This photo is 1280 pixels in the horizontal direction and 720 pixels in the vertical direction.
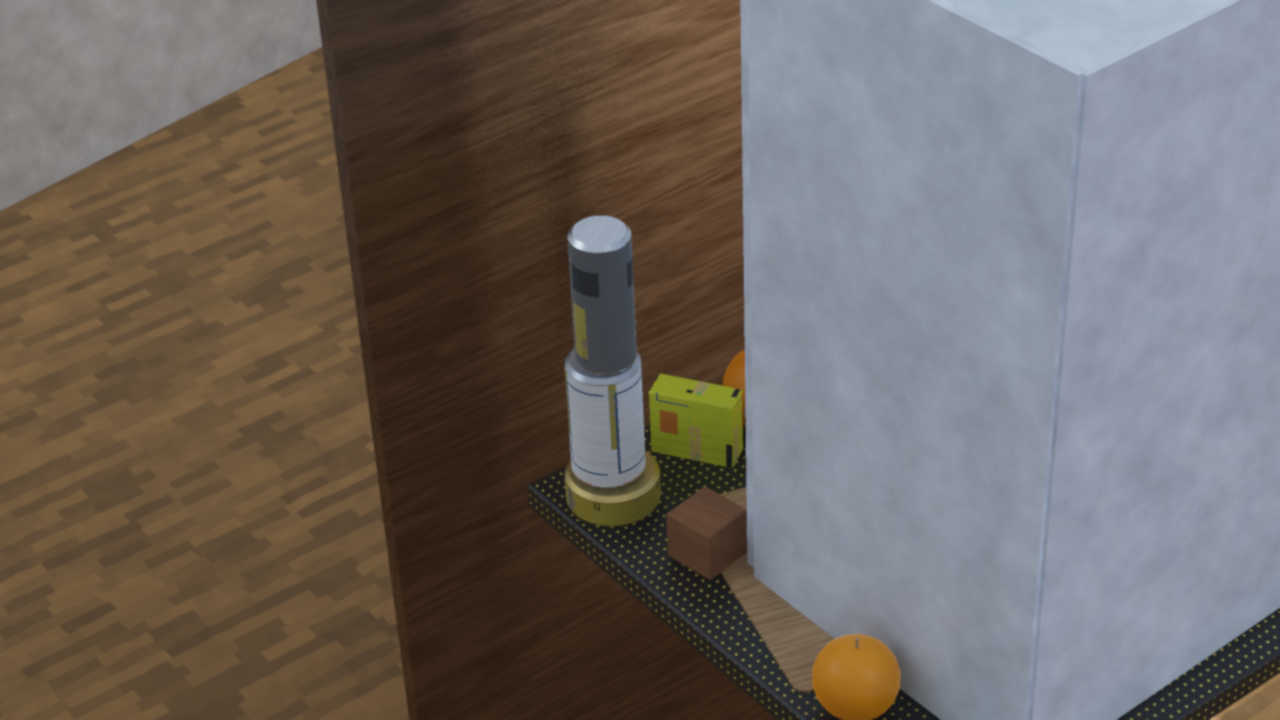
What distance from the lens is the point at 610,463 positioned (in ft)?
7.006

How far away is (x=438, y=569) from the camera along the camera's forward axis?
8.446 ft

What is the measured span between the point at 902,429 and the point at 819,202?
0.184 m

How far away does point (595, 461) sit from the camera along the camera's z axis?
213.6cm

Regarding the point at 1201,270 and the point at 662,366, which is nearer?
the point at 1201,270

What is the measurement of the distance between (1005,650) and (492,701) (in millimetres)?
1003

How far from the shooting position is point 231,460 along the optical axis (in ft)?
12.132

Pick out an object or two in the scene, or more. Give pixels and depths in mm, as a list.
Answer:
- can [602, 295]: 2033 mm
- cube [707, 533]: 2078 mm

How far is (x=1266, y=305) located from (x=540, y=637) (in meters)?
1.148

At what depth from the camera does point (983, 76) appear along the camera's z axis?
1.599 metres

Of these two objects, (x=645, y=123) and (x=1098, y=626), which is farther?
(x=645, y=123)

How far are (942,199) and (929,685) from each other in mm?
459

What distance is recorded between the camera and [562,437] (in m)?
2.598

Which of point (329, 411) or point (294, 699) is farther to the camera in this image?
point (329, 411)

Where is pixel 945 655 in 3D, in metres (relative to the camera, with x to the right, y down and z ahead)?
(0.241, 0.233, 1.916)

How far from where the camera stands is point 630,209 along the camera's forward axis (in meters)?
2.500

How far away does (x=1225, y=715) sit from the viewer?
125.70 inches

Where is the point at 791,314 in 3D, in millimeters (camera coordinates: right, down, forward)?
(118, -35, 1894)
